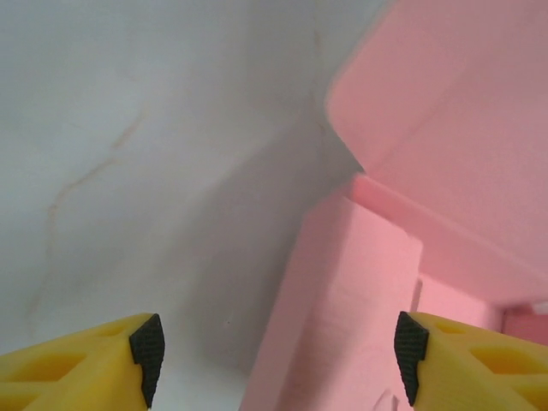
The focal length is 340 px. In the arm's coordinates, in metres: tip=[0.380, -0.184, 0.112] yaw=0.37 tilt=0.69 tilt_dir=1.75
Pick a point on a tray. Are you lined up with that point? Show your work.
Tray: pixel (342, 300)
Going straight down, the gripper lands at: (253, 307)
Gap right in the image: about 0.027 m
Gap up in the image: about 0.007 m
Image right, in the arm's axes = (cos(yaw), sin(yaw)) = (cos(0.37), sin(0.37)) = (0.932, 0.362)
Image up, in the arm's axes = (-sin(yaw), cos(yaw)) = (-0.362, 0.932)
Move = gap right * image right + gap up * image up = 0.027 * (0.932, 0.362) + 0.007 * (-0.362, 0.932) = (0.023, 0.016) m
New position = tip + move = (0.380, -0.184) + (0.023, 0.016) = (0.403, -0.168) m
Length of the move = sqrt(0.023^2 + 0.016^2) = 0.028 m
Lined up (within 0.02 m)? 0.028 >= 0.02, so no
